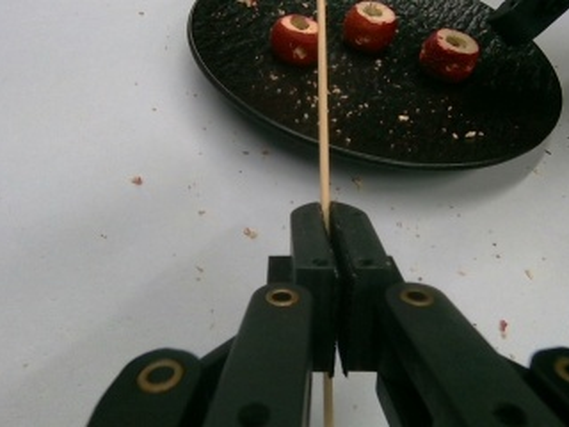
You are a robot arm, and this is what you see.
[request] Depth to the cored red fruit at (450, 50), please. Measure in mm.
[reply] approx. 207 millimeters
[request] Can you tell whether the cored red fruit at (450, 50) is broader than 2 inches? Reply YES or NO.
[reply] NO
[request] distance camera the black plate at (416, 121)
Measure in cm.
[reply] approx. 19.4 centimeters
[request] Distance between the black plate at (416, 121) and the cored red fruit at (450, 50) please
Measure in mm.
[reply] approx. 49 millimeters
